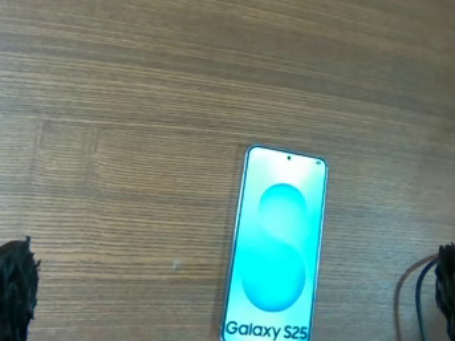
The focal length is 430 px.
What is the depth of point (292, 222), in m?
0.34
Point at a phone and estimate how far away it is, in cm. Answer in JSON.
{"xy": [268, 312], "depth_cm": 31.5}
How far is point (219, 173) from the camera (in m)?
0.33
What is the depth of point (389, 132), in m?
0.39
